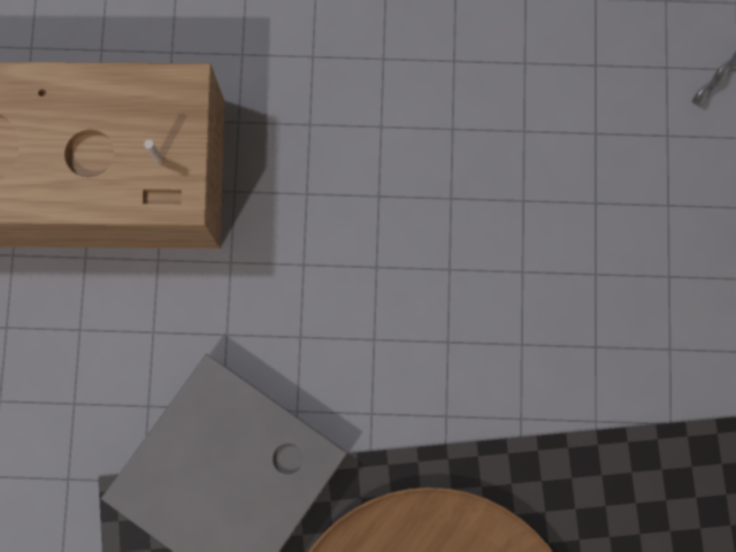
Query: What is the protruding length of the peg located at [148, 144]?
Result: ~1 in
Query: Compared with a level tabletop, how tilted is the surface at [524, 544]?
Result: ~22 degrees
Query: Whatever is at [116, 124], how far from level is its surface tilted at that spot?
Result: ~0 degrees
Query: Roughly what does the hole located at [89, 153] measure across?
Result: ~1 in
